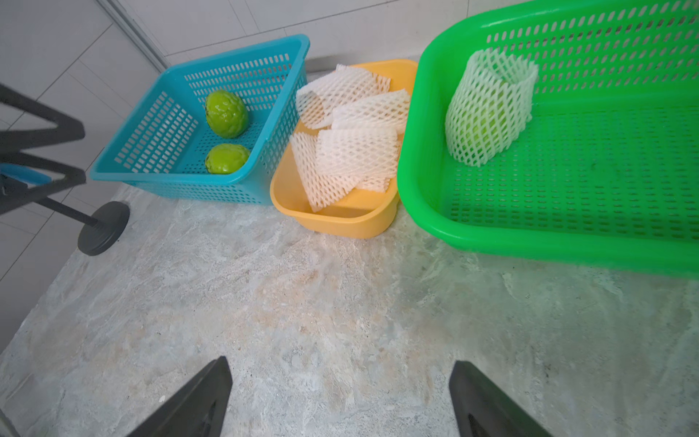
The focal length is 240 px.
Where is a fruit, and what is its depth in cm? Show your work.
Position in the image: (226, 113)
Endpoints: (207, 120), (244, 106)
Size in the image = √((244 − 207)² + (120 − 106)²) = 40 px
Real size ≈ 7.1 cm
Distance from the camera = focal length × real size ÷ size in the image = 240 × 7.1 ÷ 40 = 42.6 cm
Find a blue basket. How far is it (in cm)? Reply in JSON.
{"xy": [154, 155], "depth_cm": 48.2}
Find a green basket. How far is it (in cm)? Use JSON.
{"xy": [588, 195], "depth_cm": 25.2}
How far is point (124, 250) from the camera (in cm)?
46.9
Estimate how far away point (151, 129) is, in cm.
47.9
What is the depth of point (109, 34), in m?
0.57
